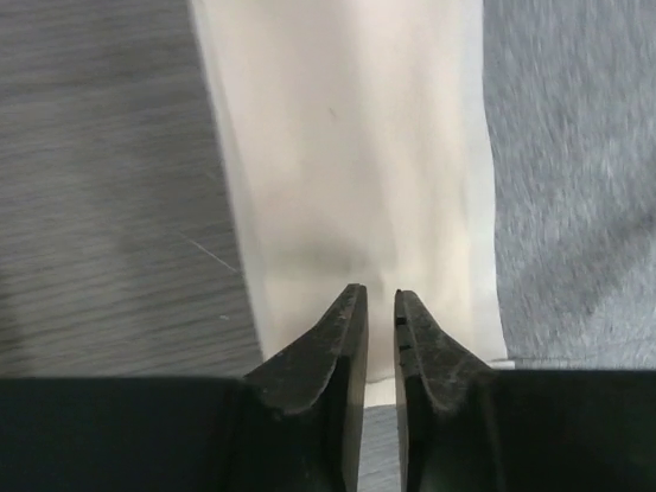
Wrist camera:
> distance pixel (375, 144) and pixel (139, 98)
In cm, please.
6.5 centimetres
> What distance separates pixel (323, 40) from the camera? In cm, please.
14.1 centimetres
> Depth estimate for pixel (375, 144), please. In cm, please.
15.1 centimetres
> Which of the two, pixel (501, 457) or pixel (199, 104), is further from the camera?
Pixel (199, 104)
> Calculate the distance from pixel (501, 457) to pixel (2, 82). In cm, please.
15.0 centimetres
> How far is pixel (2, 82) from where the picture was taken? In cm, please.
13.7 centimetres
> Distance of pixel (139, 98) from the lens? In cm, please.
14.1 centimetres
